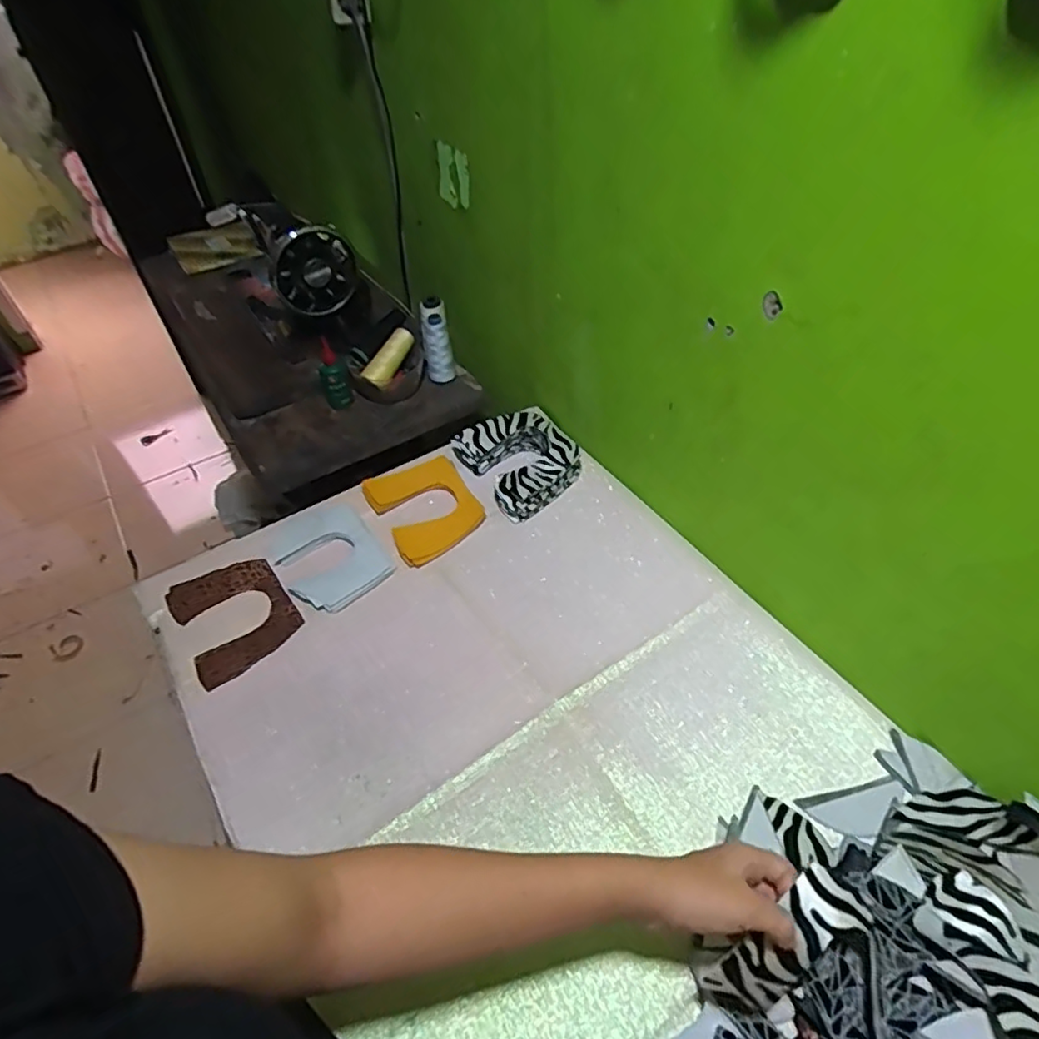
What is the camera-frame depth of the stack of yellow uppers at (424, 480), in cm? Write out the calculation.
Edge pixels: (386, 473), (437, 558)
Physical size across the line of sight ≈ 13.4 cm
Size in pixels = √((437 - 386)² + (558 - 473)²) = 99 px
Focal length ≈ 620 px
Depth = focal length · physical size / size in pixels = 620 · 13.4 / 99 = 83.9 cm
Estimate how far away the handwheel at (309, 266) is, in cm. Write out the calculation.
Edge pixels: (314, 225), (314, 318)
Physical size across the line of sight ≈ 14.6 cm
Size in pixels = 318 - 225 = 93 px
Depth = focal length · physical size / size in pixels = 620 · 14.6 / 93 = 97.3 cm
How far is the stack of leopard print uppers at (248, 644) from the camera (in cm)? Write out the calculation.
Edge pixels: (194, 666), (303, 618)
Physical size across the line of sight ≈ 14.3 cm
Size in pixels = √((303 - 194)² + (666 - 618)²) = 119 px
Depth = focal length · physical size / size in pixels = 620 · 14.3 / 119 = 74.5 cm
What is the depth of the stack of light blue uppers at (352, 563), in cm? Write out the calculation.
Edge pixels: (286, 521), (348, 606)
Physical size across the line of sight ≈ 13.3 cm
Size in pixels = √((348 - 286)² + (606 - 521)²) = 105 px
Depth = focal length · physical size / size in pixels = 620 · 13.3 / 105 = 78.5 cm
